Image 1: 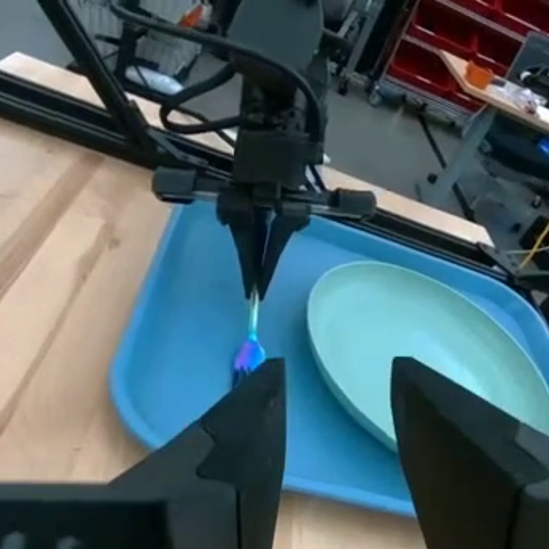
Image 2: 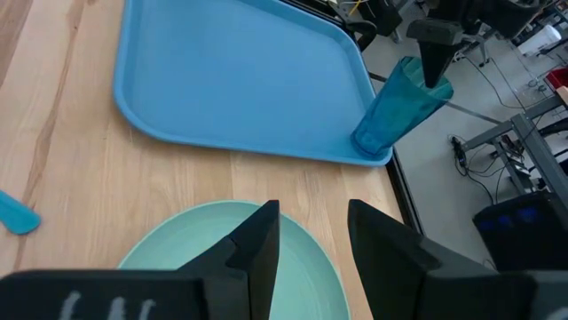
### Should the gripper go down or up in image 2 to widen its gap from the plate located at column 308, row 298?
up

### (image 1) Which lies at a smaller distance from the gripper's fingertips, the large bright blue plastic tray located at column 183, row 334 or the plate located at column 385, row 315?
the large bright blue plastic tray

